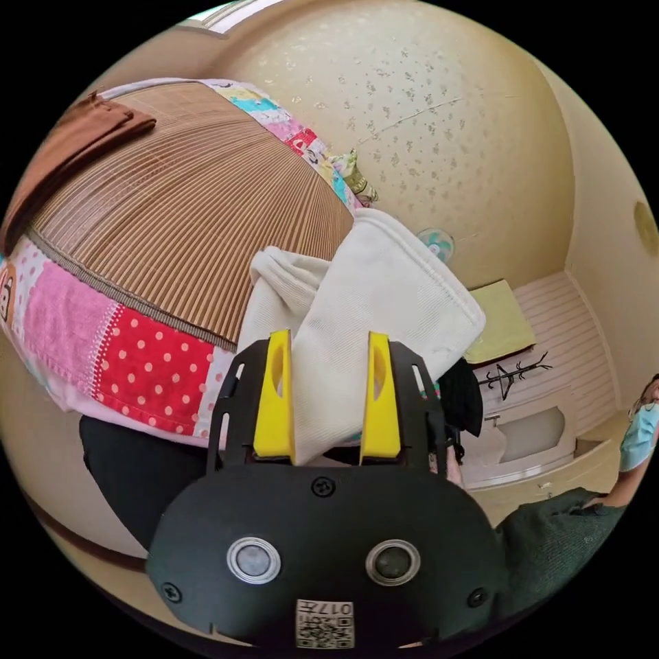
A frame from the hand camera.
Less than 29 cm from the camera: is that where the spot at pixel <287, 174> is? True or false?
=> false
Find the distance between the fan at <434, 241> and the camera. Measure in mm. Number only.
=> 1582
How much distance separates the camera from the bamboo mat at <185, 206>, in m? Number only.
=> 0.214
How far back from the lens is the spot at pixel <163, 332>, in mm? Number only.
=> 166
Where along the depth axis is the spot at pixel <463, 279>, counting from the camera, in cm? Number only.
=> 224.5
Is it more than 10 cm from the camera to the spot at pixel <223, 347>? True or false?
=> true
